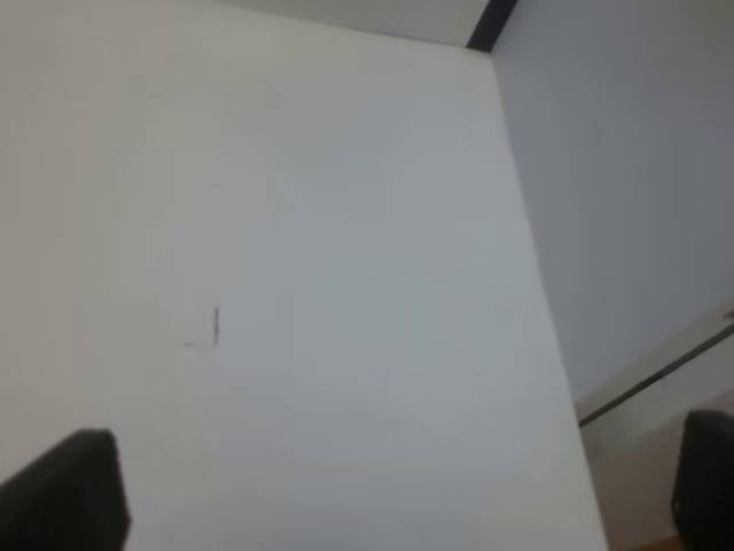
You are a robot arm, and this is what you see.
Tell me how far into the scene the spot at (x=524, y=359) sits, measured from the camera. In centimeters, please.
55.3

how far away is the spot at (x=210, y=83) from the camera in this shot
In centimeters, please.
62.9

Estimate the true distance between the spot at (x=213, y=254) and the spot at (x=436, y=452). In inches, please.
8.8

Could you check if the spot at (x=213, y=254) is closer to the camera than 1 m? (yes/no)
Yes

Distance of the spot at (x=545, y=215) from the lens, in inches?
24.6

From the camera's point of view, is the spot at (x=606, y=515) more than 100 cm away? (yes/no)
No

